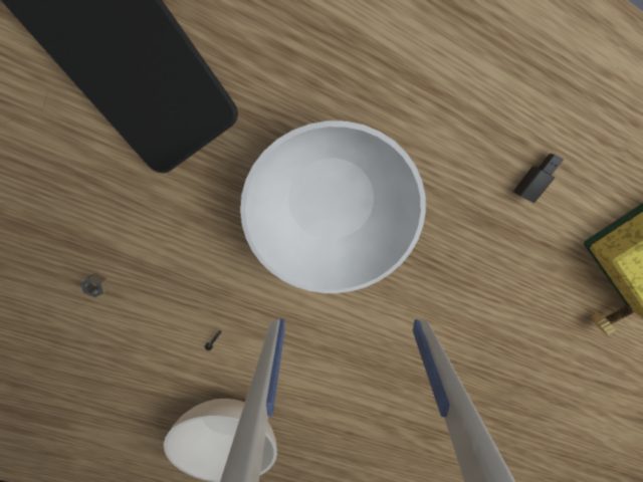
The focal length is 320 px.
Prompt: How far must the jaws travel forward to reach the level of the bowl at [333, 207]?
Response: 129 mm.

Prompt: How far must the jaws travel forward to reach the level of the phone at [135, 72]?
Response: 125 mm.

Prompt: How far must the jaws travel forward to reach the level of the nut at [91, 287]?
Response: 123 mm.

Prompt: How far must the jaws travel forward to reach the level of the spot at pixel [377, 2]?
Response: 137 mm.

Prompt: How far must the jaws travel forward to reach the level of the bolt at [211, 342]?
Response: 122 mm.

